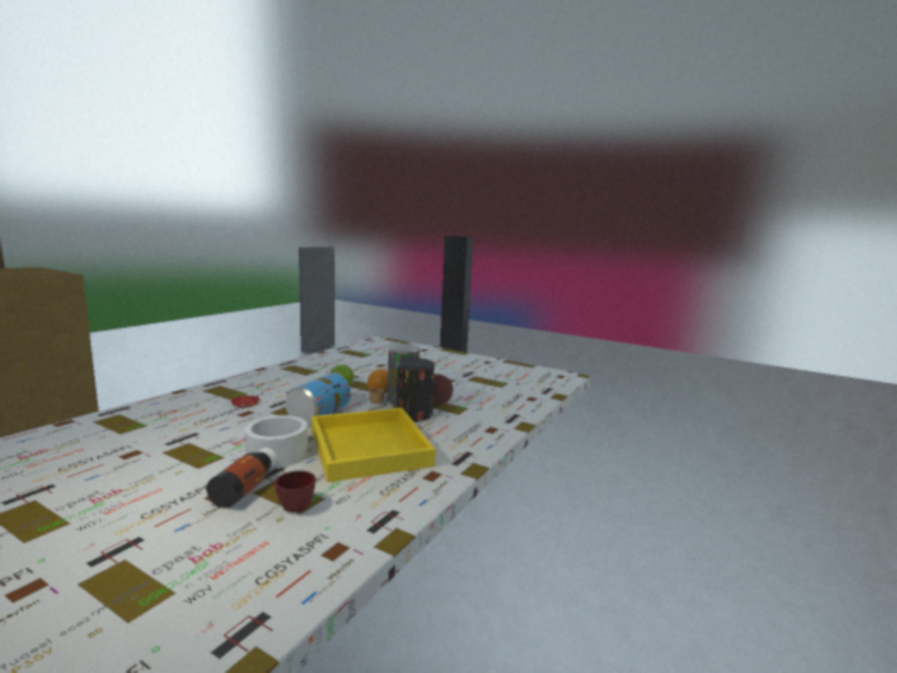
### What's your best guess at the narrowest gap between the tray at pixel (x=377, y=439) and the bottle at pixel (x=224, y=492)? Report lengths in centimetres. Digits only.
6.5

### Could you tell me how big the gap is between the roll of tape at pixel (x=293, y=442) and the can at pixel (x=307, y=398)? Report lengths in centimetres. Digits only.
5.9

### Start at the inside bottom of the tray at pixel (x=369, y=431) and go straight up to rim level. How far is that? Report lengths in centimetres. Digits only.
2.1

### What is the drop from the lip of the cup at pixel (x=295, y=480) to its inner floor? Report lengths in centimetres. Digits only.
3.3

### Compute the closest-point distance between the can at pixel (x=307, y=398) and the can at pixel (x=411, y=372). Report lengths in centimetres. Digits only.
9.0

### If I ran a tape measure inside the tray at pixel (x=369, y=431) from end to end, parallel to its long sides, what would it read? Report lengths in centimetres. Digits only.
17.0

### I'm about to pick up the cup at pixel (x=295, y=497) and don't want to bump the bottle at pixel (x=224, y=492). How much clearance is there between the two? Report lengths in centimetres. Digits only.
3.8

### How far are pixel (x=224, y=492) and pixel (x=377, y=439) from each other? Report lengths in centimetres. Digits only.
27.0

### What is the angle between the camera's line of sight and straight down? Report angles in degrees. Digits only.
77

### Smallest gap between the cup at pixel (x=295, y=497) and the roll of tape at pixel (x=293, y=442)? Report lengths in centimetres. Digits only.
8.6

